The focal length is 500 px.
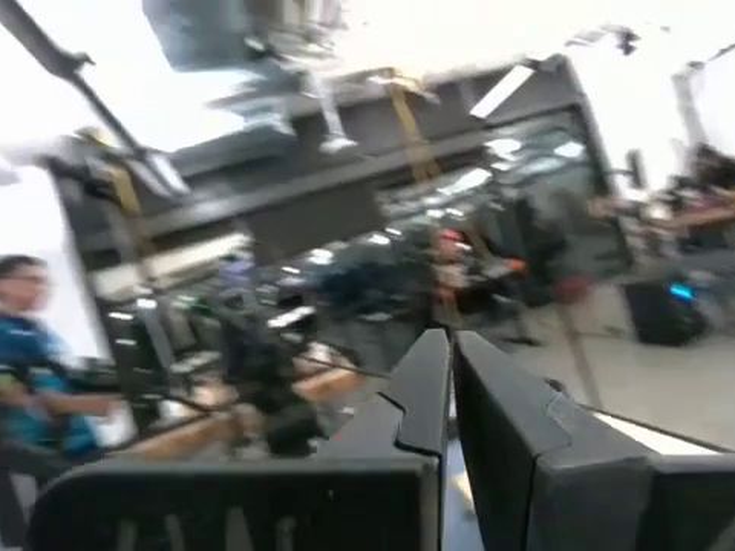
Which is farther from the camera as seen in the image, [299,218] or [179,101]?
[299,218]

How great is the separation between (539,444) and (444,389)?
0.019 metres

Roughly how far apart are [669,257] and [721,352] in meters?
0.919

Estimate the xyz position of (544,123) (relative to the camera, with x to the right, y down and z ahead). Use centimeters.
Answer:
(172.6, -148.5, 470.9)

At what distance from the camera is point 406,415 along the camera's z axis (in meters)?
0.068

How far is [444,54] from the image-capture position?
4.110m

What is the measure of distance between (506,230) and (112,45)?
3331 millimetres

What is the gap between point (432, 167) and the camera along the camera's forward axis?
4605 mm

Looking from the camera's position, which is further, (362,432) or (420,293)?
(420,293)

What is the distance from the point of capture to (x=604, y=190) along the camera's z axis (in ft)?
15.267

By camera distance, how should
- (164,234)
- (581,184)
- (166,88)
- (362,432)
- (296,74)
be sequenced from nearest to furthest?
(362,432) < (166,88) < (296,74) < (164,234) < (581,184)

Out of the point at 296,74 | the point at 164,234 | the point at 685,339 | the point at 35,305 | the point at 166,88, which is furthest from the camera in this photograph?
the point at 164,234

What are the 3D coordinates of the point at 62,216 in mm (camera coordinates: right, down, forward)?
(-2055, -400, 3557)

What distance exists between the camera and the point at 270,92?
3.690m

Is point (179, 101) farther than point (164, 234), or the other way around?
point (164, 234)

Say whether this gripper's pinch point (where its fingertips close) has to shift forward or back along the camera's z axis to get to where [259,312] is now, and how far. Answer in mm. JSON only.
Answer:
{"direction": "forward", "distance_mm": 531}

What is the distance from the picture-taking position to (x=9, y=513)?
67.5 cm

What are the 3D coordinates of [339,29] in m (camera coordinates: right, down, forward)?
(-0.176, -1.583, 3.222)

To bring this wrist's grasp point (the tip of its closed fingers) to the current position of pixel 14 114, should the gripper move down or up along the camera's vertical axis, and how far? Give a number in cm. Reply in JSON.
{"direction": "up", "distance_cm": 99.2}

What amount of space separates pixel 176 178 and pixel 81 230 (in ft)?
2.474

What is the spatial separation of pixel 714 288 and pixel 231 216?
12.379 feet

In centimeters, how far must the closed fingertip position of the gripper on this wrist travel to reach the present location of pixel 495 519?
3.8

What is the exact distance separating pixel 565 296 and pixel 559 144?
1.474 metres

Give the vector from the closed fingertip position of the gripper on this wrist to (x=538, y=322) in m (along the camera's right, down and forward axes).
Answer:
(1.607, 0.425, 4.519)

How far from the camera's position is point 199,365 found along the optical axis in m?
0.642

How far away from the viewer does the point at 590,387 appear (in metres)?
2.960

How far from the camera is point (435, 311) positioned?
438.6 cm
